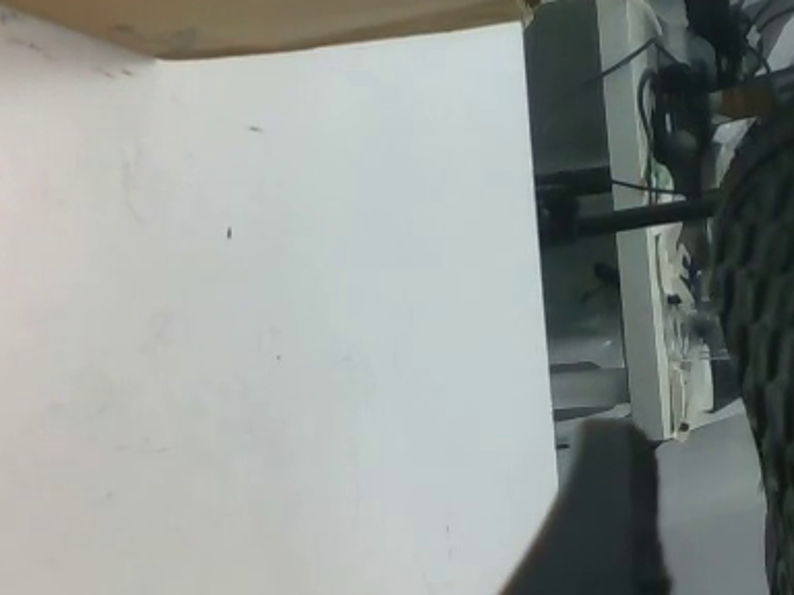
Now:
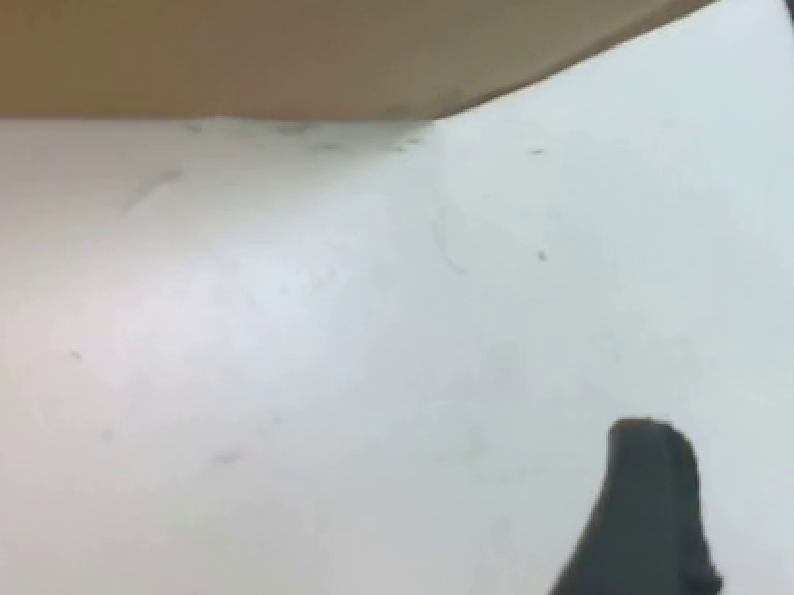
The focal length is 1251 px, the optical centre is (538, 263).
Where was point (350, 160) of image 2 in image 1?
[51, 67]
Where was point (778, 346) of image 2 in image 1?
[438, 394]
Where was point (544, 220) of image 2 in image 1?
[244, 199]
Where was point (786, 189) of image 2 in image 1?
[484, 247]
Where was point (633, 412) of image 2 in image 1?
[280, 420]
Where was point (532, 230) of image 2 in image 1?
[228, 205]
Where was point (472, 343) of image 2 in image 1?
[131, 301]
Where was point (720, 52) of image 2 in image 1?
[457, 98]
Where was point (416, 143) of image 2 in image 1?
[130, 76]
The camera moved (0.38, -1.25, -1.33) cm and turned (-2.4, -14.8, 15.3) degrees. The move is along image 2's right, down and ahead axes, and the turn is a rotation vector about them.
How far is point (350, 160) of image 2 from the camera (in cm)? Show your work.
Same point in image 1: (51, 67)
Lens distortion: small
With the camera's turn undone = (51, 67) rotated by (2.4, 14.8, -15.3) degrees = (353, 114)
Disparity in y = 114 - 160 = -46 px
Pixels from centre = 114 - 263 = -149 px
Depth = (focal length · move down - pixels from centre · move ahead) / disparity = (1251 · (-1.25) - (-149) · (-1.33)) / (-46) = (-1563.75 - 198.17) / (-46) = -1761.92 / (-46) = 38.3 cm
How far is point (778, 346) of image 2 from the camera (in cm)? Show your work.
Same point in image 1: (438, 394)
Lens distortion: small
With the camera's turn undone = (438, 394) rotated by (2.4, 14.8, -15.3) degrees = (792, 322)
Disparity in y = 322 - 346 = -24 px
Pixels from centre = 322 - 263 = 59 px
Depth = (focal length · move down - pixels from centre · move ahead) / disparity = (1251 · (-1.25) - 59 · (-1.33)) / (-24) = (-1563.75 - (-78.47)) / (-24) = -1485.28 / (-24) = 61.9 cm
